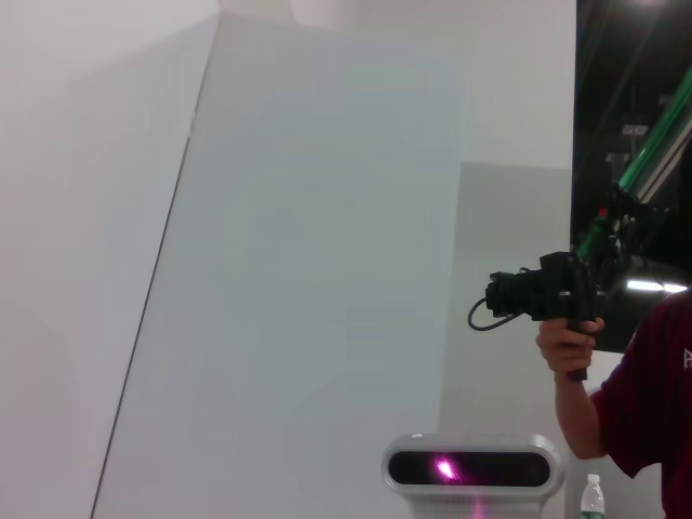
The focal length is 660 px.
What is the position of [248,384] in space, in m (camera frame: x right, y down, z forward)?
(-0.112, 0.151, 0.814)

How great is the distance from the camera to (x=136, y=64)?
752mm

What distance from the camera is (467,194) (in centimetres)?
193.7

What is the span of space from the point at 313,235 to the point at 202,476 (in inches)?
12.94

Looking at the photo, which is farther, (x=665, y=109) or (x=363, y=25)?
(x=665, y=109)

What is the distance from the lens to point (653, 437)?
3.415 ft

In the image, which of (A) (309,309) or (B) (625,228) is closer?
(A) (309,309)

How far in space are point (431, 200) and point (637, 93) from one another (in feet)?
13.269

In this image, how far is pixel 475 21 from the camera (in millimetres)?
2143

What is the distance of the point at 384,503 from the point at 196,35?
657 mm

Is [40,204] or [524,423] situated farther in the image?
[524,423]

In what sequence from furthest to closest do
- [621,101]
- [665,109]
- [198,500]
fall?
[621,101] > [665,109] > [198,500]

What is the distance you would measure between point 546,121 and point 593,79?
2.660 meters

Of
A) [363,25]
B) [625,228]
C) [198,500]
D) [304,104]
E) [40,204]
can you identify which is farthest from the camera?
[363,25]

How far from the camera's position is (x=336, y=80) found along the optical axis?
95.2cm

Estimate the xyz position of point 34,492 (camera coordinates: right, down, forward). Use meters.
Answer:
(-0.296, 0.224, 0.647)

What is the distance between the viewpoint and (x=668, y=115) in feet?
12.085

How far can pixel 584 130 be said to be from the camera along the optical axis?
484.4 cm

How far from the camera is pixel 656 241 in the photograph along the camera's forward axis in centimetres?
122.1

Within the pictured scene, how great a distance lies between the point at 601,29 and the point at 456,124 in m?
3.464

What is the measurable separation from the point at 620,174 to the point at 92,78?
5.147 meters

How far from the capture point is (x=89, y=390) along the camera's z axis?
72.7 cm

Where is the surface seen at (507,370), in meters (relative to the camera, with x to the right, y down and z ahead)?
(0.448, 0.288, 1.758)
